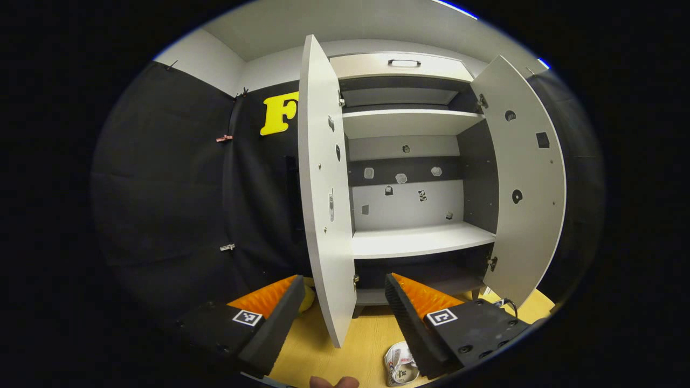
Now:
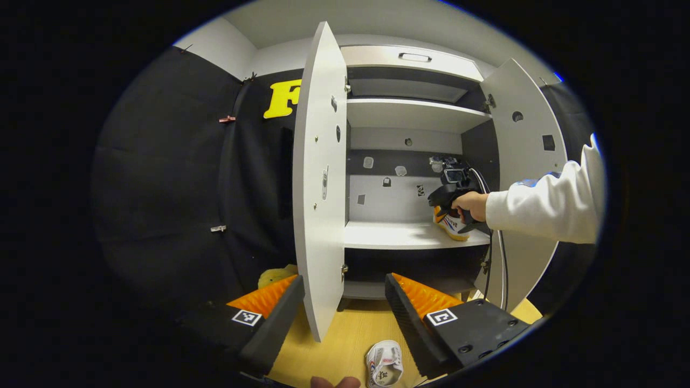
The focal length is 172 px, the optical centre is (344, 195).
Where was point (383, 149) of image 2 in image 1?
[381, 158]
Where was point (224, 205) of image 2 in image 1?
[230, 224]
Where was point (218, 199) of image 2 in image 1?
[224, 217]
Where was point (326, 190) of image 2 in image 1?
[333, 212]
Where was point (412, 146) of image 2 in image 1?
[410, 153]
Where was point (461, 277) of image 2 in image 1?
[470, 275]
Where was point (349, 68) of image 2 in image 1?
[341, 80]
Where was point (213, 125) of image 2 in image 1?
[210, 145]
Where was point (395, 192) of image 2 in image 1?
[398, 199]
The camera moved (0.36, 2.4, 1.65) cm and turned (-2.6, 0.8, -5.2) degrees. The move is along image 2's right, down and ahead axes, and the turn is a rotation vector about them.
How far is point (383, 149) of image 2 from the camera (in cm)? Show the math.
Match in image 1: (381, 158)
Lens distortion: too large to triangulate
Estimated depth ≈ 67.4 cm
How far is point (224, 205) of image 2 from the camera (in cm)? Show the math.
Match in image 1: (230, 224)
Lens distortion: too large to triangulate
Estimated depth ≈ 79.6 cm
